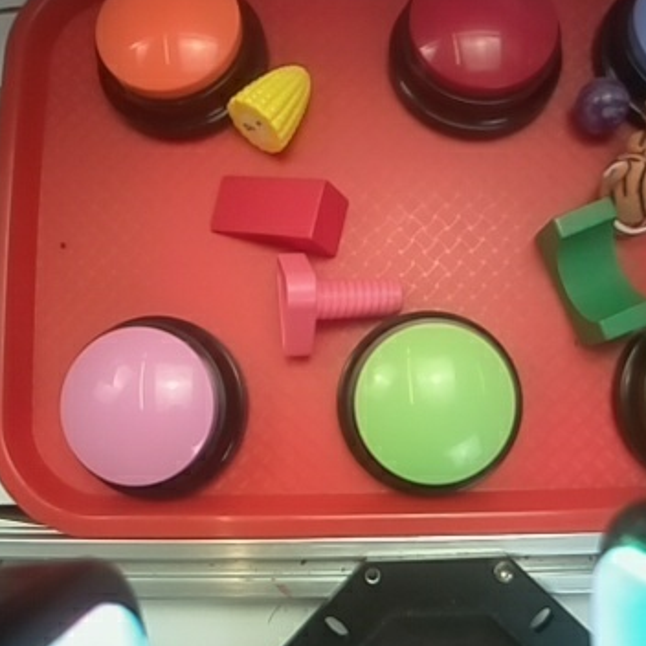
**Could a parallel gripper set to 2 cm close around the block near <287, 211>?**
no

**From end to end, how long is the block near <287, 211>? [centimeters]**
Estimated 6.6 cm.

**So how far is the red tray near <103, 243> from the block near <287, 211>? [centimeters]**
Just about 9.9 cm.

